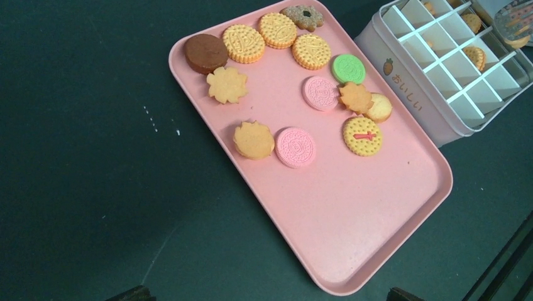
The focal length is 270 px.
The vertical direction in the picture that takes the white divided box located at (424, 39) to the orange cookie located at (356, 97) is down.
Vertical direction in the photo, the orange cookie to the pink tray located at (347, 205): down.
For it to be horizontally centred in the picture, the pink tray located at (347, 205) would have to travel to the left.
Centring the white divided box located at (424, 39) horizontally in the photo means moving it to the left.
